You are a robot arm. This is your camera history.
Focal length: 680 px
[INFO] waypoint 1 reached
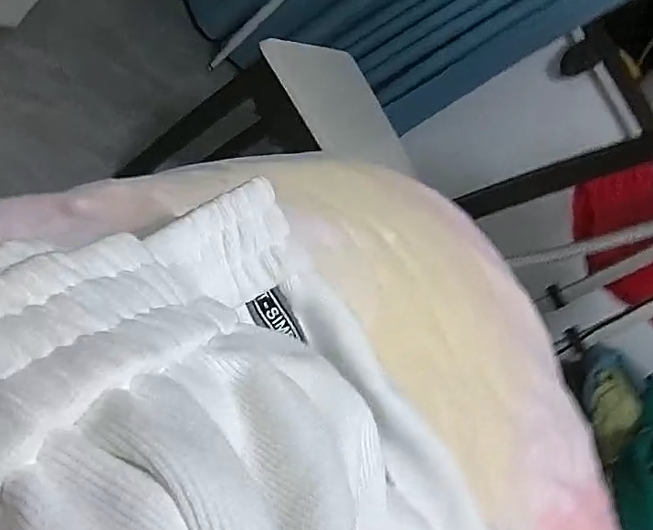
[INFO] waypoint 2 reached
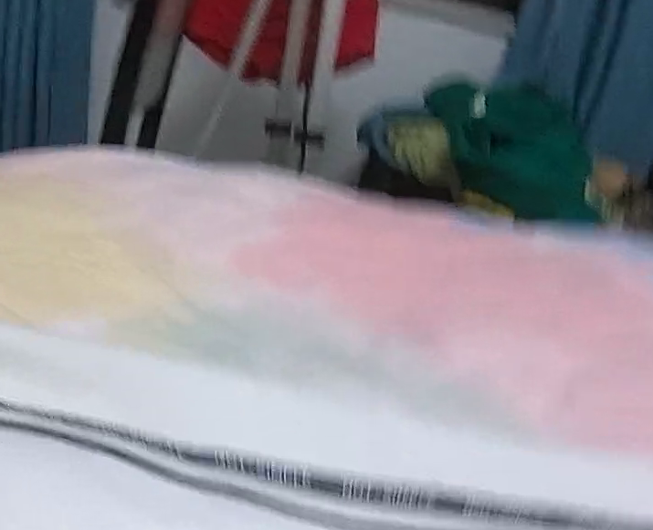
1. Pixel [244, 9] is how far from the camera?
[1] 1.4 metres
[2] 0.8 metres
[1] 1.4 metres
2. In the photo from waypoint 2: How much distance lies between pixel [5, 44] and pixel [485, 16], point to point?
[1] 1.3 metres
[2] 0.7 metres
[1] 1.3 metres
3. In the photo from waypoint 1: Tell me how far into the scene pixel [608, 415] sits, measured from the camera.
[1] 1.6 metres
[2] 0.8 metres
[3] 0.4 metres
[1] 1.6 metres
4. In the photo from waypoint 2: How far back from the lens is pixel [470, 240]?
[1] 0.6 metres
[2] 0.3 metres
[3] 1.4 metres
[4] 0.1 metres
[1] 0.6 metres
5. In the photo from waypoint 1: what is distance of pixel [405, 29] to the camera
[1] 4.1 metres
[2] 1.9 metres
[2] 1.9 metres
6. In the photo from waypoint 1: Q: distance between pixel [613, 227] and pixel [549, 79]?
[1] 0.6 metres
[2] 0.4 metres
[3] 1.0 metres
[1] 0.6 metres
